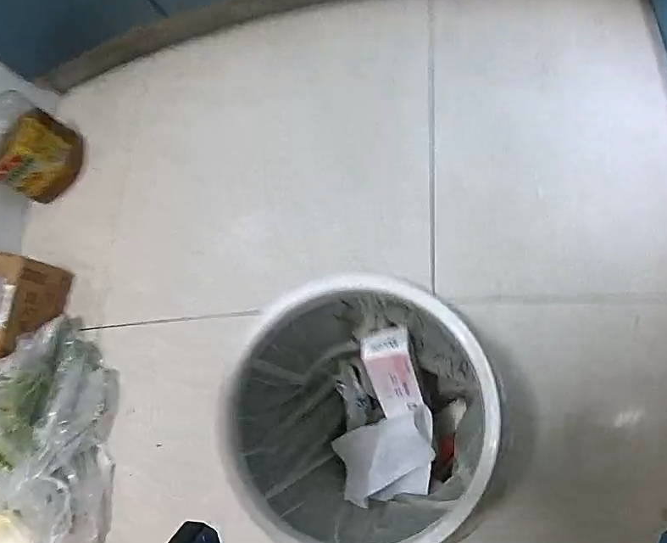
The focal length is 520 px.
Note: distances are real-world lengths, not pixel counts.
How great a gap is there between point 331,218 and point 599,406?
456 millimetres

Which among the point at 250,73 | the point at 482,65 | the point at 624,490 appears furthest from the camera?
the point at 250,73

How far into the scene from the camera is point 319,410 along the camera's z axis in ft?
1.83

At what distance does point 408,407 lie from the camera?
523mm

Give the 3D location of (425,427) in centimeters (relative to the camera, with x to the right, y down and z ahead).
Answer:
(9.1, 15.7, 50.7)

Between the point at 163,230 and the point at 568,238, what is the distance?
2.122 feet

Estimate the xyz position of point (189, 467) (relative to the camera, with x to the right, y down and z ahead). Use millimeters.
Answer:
(-229, 283, 735)

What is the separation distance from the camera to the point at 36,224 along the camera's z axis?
3.353 ft

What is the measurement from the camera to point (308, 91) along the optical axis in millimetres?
861

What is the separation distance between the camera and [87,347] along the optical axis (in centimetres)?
84.4

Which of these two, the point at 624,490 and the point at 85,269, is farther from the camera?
the point at 85,269

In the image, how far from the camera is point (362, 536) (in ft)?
1.37

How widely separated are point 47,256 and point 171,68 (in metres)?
0.45

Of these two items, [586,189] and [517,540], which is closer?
[517,540]

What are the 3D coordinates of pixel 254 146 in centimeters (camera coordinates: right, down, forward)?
(-13.7, -21.2, 86.1)

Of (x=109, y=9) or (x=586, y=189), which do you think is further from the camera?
(x=109, y=9)

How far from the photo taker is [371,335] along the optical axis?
1.648 feet

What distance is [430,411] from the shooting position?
527 millimetres

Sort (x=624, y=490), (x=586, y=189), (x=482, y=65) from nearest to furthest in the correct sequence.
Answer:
(x=624, y=490)
(x=586, y=189)
(x=482, y=65)

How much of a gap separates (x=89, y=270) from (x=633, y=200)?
0.92m

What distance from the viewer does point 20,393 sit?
2.386 feet

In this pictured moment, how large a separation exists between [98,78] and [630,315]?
1.19 metres

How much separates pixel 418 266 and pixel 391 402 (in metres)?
0.24
